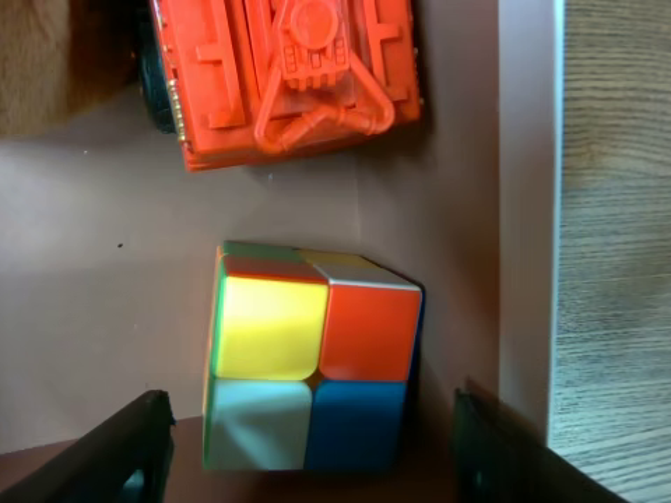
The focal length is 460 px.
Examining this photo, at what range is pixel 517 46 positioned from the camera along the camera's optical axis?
69 mm

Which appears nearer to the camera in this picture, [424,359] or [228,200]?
[424,359]

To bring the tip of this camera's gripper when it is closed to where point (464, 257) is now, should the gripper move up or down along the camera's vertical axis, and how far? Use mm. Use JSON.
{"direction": "up", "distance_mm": 33}

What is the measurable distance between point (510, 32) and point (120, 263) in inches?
4.87

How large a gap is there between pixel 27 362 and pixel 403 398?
0.116 meters

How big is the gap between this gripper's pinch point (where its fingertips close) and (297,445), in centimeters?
1.9

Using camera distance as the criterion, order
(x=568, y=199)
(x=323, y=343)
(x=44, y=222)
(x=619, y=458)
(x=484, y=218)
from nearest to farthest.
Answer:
1. (x=484, y=218)
2. (x=323, y=343)
3. (x=44, y=222)
4. (x=568, y=199)
5. (x=619, y=458)

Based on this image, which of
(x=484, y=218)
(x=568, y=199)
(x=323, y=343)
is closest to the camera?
(x=484, y=218)

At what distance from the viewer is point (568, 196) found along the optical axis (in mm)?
183

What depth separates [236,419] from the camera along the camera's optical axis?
0.104 m

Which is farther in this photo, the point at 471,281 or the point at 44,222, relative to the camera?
the point at 44,222

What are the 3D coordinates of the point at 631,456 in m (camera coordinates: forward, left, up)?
(0.216, -0.137, -0.095)

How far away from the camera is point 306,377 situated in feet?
0.345

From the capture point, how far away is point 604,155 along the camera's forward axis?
7.24 inches

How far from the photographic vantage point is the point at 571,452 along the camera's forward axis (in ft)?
0.675

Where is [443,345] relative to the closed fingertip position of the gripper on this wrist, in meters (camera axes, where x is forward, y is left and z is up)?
(0.008, -0.030, 0.013)

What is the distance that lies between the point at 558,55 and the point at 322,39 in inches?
1.50

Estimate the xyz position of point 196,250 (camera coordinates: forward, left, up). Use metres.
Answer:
(0.146, 0.045, 0.000)

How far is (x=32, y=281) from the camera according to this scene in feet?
0.440

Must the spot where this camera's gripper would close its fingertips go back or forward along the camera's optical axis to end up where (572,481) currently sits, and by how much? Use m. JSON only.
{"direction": "back", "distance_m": 0.035}

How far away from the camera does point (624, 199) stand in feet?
0.623

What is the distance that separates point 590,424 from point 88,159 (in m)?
0.227

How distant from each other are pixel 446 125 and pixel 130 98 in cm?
9.6

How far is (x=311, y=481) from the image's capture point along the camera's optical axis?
0.117 m

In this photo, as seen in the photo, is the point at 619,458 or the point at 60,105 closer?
the point at 60,105

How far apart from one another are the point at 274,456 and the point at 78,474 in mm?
56

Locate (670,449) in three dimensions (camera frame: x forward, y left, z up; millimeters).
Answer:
(222, -159, -94)
